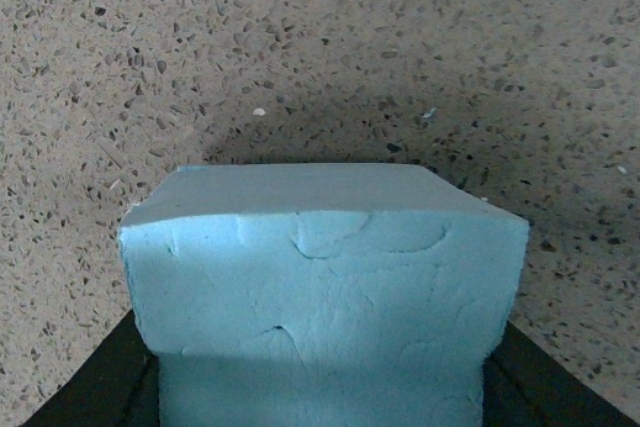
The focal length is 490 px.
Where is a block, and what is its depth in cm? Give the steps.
Location: (321, 304)
Edges: (133, 307), (511, 307)
Apparent size = 511 - 133 = 378 px
Actual size ≈ 5.4 cm
Depth = focal length × actual size / apparent size = 490 × 5.4 / 378 = 7.0 cm
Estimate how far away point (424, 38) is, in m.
0.127
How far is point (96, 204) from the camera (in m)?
0.145
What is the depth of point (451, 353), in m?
0.070
